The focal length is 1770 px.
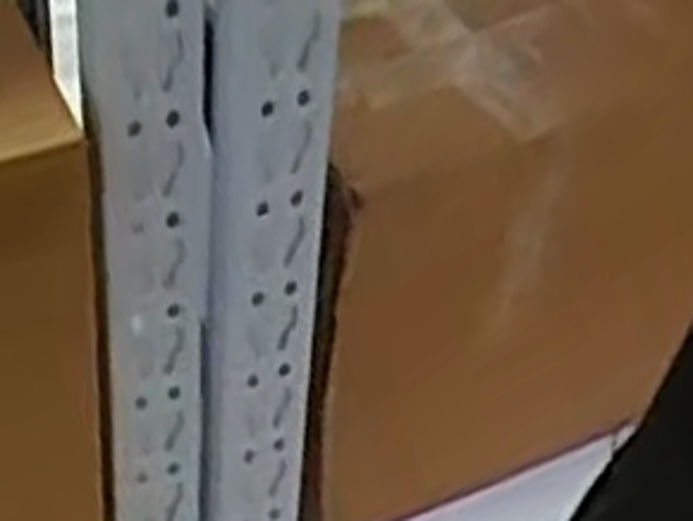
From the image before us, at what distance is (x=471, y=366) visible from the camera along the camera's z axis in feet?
3.616

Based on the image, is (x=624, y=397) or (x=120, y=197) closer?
(x=120, y=197)

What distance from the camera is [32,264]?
2.517ft

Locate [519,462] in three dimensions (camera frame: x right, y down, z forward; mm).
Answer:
(114, 133, 1178)

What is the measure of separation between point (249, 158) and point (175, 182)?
3.5 cm

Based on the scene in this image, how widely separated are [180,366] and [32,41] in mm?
327

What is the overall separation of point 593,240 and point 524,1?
155mm

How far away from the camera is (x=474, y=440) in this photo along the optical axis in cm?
114.7

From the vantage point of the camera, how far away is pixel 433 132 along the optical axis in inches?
37.50

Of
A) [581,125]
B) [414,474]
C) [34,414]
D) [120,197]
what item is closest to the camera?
[120,197]

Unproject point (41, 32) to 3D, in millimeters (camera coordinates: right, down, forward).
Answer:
(-191, -143, 1100)

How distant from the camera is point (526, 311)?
110.4 centimetres

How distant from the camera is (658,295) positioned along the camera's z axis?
3.843 feet

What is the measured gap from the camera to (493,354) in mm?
1109

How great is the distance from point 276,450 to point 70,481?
0.377 feet

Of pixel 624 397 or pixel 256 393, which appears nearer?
pixel 256 393

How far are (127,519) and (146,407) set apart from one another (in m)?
0.085

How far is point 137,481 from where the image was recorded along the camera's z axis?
0.927m

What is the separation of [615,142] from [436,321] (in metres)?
0.147

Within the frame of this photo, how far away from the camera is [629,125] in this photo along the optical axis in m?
1.035

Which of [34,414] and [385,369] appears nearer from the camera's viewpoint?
[34,414]

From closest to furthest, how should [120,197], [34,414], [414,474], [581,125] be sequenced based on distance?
[120,197] < [34,414] < [581,125] < [414,474]

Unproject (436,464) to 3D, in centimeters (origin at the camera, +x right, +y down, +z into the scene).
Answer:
(5.7, 13.1, 114.0)
